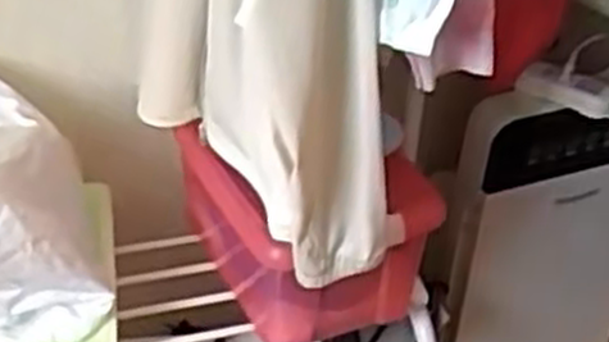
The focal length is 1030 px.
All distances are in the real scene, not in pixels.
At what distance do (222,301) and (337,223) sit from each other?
0.35m

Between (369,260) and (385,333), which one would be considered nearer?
(369,260)

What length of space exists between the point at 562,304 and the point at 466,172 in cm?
39.9

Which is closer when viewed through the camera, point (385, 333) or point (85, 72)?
point (85, 72)

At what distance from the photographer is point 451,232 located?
4.842 feet

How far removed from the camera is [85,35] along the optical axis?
1.25m

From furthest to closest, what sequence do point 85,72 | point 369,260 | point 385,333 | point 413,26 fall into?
point 385,333 > point 85,72 > point 369,260 > point 413,26

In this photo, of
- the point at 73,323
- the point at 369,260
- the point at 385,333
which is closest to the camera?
the point at 369,260

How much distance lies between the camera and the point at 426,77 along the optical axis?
0.92 metres

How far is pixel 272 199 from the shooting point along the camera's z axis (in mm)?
988

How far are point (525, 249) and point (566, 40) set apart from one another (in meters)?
0.36

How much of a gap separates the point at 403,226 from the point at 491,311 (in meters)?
0.52

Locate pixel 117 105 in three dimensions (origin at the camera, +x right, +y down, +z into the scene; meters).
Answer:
(-0.236, -0.082, 1.293)

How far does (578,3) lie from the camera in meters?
1.25

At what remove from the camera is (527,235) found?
4.968 ft

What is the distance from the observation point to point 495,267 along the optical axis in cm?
154.2

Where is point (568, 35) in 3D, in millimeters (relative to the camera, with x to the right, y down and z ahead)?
(337, -173, 1318)

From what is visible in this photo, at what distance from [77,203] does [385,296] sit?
38.9 cm

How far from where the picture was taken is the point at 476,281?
153.2cm

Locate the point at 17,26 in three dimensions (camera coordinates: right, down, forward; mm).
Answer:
(-348, -175, 1243)

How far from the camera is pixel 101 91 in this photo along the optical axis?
1276mm

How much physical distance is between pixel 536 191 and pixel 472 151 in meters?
0.12

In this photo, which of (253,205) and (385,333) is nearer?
(253,205)
